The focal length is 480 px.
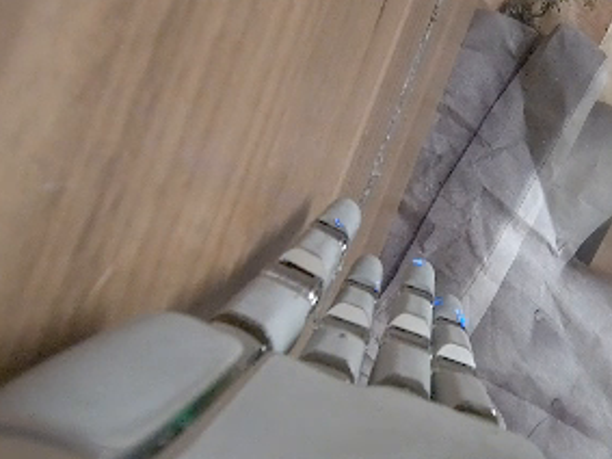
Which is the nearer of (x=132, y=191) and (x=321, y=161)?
(x=132, y=191)

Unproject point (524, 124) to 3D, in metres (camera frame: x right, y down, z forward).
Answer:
(0.260, -0.118, 0.542)

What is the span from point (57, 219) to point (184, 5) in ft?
0.120

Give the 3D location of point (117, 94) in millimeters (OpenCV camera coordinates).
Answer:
(-26, -18, 84)

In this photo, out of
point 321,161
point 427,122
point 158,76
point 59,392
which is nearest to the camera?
point 59,392

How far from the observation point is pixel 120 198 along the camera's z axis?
0.306ft

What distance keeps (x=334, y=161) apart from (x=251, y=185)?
7.7 centimetres

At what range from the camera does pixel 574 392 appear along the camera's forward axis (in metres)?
0.496

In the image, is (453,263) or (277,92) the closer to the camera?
(277,92)

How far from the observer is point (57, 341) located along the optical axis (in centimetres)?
9.3

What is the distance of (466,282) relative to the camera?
1.728 feet

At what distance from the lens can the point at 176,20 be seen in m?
0.089

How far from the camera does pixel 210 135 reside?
0.113 metres

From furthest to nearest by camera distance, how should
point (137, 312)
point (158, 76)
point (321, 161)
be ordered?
point (321, 161) > point (137, 312) > point (158, 76)

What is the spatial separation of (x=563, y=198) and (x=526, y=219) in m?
0.051

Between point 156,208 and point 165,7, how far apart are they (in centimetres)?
3.4

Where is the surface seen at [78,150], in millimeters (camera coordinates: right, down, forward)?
(-30, -10, 81)

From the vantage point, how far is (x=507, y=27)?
0.534 m

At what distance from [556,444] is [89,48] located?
57.9 cm

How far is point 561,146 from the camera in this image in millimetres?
520

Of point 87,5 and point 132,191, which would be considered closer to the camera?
point 87,5

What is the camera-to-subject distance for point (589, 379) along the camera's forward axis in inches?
19.47

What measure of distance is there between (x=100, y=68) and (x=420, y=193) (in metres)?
0.499
